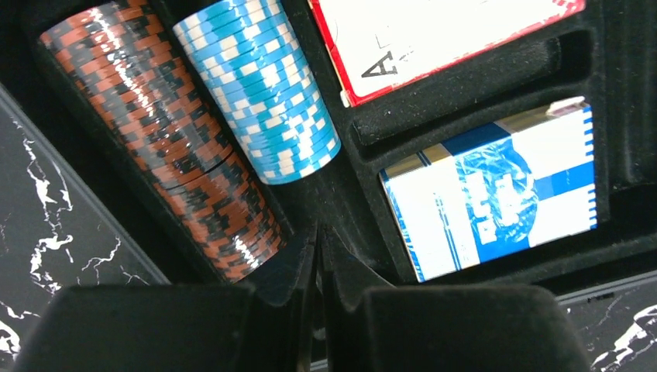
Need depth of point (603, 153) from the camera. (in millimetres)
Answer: Roughly 149 mm.
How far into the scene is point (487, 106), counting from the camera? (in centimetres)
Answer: Roughly 15.0 cm.
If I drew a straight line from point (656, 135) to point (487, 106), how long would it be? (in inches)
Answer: Roughly 3.5 in.
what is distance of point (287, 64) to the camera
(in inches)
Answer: Roughly 4.7 in.
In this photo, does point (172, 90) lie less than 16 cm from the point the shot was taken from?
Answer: Yes.
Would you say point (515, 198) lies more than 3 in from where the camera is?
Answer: Yes.
